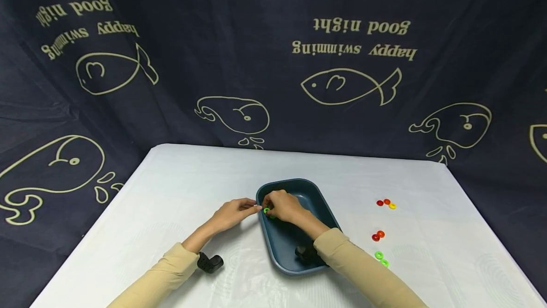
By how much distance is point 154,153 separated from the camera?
0.737 meters

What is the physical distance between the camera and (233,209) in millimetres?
472

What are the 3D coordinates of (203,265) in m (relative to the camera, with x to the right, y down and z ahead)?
(-0.132, 0.233, 0.403)

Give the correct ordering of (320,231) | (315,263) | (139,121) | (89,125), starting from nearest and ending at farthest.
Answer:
1. (320,231)
2. (315,263)
3. (89,125)
4. (139,121)

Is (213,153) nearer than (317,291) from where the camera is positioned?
No

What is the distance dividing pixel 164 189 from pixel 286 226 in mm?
355

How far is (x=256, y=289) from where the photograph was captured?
432 millimetres

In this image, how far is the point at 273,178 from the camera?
619mm

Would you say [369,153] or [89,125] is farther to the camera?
[369,153]

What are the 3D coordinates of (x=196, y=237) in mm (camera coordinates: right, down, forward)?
(-144, 175, 403)

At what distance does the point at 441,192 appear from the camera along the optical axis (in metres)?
0.628

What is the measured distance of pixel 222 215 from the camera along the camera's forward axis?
0.454 m

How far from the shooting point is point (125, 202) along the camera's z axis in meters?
0.583

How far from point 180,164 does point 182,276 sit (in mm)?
388

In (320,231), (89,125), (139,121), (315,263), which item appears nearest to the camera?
(320,231)

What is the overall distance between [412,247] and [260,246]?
0.362 meters

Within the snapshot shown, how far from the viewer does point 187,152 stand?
29.01 inches

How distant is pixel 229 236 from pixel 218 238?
0.083 feet

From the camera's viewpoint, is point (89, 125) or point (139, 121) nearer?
point (89, 125)

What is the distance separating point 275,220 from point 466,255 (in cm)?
45.6

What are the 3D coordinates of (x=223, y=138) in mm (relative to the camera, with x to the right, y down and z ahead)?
(-167, -58, 732)

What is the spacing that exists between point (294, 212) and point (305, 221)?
0.028m

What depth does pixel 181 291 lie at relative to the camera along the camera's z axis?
1.396ft
